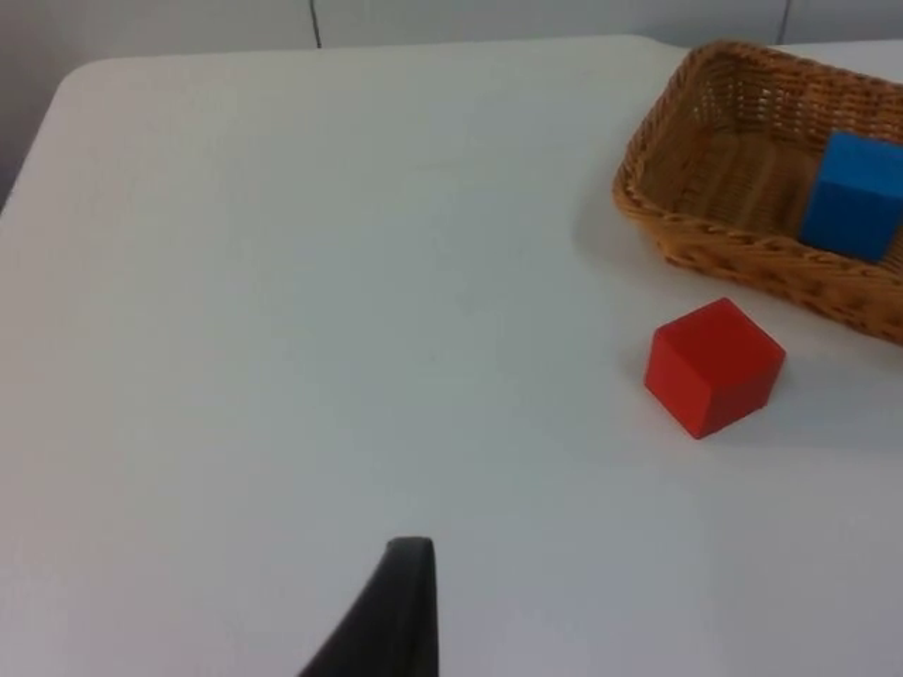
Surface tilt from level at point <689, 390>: 90°
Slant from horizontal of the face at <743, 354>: 1°
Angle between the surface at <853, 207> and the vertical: 1°
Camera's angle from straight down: 42°
